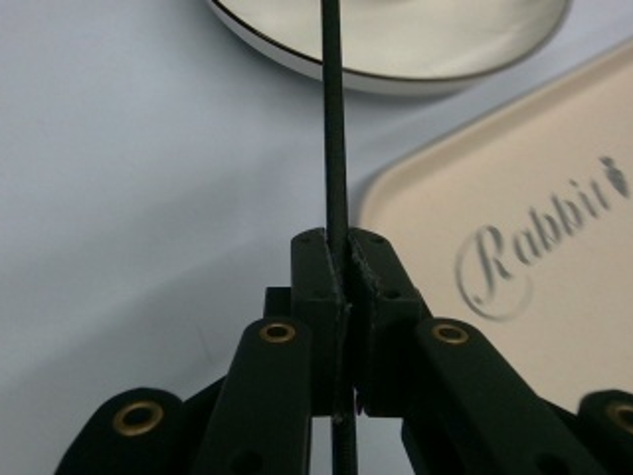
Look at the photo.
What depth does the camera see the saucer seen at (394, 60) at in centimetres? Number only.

19.5

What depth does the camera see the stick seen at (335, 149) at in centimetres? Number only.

11.0

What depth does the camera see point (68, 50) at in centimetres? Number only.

17.9

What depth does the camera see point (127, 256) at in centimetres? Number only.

14.7

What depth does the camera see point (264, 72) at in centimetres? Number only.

18.9

